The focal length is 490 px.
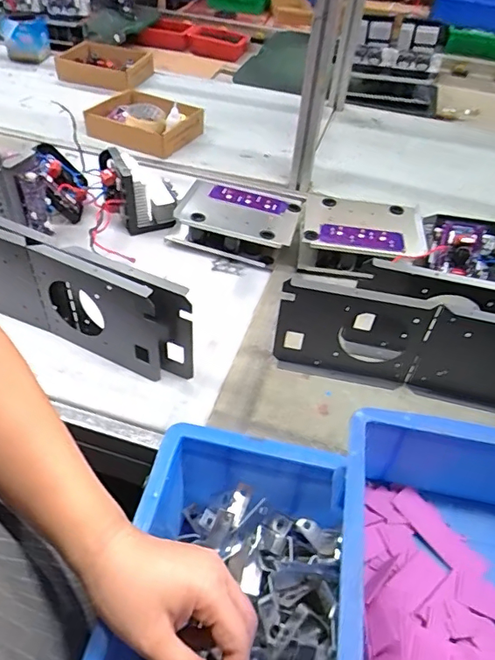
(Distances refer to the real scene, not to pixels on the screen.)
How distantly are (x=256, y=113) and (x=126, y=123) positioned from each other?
36.7 centimetres

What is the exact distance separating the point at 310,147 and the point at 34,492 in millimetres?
833

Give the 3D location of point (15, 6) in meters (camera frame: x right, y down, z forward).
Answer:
(-0.687, -0.956, 1.455)

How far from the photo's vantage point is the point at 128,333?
24.19 inches

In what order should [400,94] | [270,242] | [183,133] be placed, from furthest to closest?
[400,94] → [183,133] → [270,242]

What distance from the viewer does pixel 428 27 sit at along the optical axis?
1.301 meters

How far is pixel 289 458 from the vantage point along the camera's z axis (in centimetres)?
42.3

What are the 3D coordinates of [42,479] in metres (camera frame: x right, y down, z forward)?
(-0.131, 0.095, 0.314)

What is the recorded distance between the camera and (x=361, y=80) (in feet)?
4.630

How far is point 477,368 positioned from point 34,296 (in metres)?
0.589

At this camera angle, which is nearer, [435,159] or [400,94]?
[435,159]

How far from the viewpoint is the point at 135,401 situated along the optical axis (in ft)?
2.063

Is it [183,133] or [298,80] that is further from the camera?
[298,80]

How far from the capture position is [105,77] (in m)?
1.289

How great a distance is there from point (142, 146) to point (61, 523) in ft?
3.036

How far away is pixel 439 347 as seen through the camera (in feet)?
2.067

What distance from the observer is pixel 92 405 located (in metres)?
0.614

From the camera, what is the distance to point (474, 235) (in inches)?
31.25

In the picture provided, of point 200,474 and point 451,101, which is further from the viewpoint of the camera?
point 451,101

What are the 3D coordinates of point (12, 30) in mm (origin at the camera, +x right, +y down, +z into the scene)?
(-658, -840, 1379)

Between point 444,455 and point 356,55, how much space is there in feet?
4.323

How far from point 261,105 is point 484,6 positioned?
4.012 feet

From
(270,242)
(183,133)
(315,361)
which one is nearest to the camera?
(315,361)
